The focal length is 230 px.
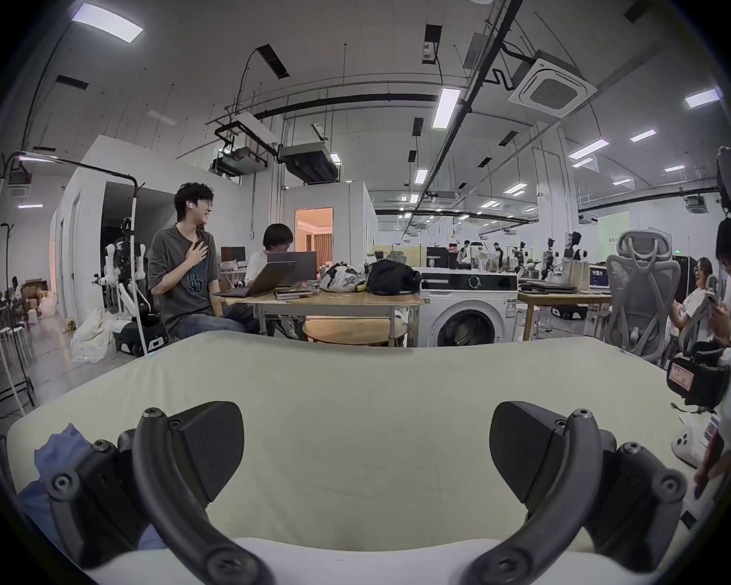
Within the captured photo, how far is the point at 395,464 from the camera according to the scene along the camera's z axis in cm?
29.9

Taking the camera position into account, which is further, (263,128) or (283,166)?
(283,166)

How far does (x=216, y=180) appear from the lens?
162.20 inches

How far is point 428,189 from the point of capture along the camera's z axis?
7569 mm

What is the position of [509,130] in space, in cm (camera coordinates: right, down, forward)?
(442.9, -498.5, 485.5)

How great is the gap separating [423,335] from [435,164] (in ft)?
20.702

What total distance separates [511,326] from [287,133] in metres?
6.640

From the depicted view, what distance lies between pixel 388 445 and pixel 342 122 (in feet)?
23.714

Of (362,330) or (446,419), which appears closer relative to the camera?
(446,419)

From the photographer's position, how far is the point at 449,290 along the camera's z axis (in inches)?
44.09

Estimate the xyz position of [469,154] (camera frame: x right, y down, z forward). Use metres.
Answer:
(3.742, -4.995, 6.636)

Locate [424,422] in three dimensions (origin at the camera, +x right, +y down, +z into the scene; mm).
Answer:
(124, 269, 409)

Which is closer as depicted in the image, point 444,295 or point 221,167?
point 444,295

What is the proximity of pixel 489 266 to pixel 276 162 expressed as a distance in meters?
5.650

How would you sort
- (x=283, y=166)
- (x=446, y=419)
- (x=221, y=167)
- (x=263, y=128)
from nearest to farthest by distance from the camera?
1. (x=446, y=419)
2. (x=263, y=128)
3. (x=221, y=167)
4. (x=283, y=166)

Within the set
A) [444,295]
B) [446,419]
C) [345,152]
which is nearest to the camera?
[446,419]

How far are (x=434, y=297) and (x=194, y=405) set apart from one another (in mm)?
1090

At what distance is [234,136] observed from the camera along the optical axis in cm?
380.6

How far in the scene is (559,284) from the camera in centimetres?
113.6

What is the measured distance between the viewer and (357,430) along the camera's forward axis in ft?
1.275

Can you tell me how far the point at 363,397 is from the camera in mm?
513

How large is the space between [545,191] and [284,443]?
7.382 meters

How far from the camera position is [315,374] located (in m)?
0.627
